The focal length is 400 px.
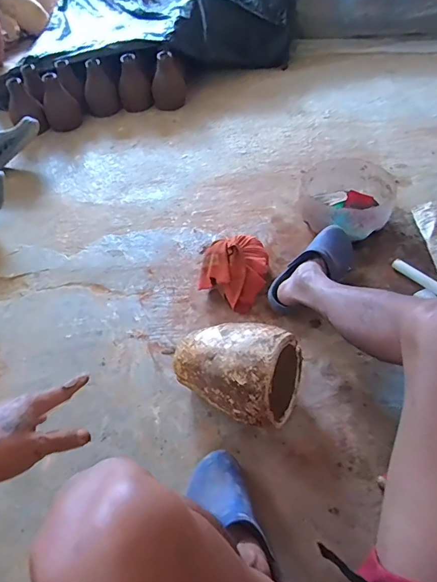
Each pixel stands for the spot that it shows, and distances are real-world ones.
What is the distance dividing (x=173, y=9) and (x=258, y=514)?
2.006 metres

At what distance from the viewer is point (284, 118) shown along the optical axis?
1591 mm

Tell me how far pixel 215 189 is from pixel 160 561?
46.10 inches

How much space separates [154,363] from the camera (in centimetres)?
89.3

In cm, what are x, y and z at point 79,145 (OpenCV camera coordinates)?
(-56.1, -58.7, 159.8)

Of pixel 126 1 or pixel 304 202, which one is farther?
pixel 126 1

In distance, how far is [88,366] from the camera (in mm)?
893

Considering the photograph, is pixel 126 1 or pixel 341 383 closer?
pixel 341 383

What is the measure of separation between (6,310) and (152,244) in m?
0.423

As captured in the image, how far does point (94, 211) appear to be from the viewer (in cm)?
127.2

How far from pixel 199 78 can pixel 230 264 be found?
137.9cm

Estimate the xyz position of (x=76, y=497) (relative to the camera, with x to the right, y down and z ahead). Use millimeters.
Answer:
(-96, 139, 272)

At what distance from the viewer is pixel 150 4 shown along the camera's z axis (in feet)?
6.308

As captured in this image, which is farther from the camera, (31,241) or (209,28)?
(209,28)

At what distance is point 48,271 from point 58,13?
166.7 cm

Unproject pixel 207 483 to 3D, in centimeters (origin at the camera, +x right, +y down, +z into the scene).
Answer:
(-1.9, 31.8, 67.1)

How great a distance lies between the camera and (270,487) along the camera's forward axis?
71.4 centimetres

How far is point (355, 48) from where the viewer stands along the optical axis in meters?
2.124

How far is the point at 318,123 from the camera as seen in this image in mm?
1523

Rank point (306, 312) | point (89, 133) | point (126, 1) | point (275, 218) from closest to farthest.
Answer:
point (306, 312) < point (275, 218) < point (89, 133) < point (126, 1)

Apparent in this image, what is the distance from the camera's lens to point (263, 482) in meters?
0.720

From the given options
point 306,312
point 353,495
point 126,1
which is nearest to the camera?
point 353,495

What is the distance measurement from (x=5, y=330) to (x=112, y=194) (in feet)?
1.856
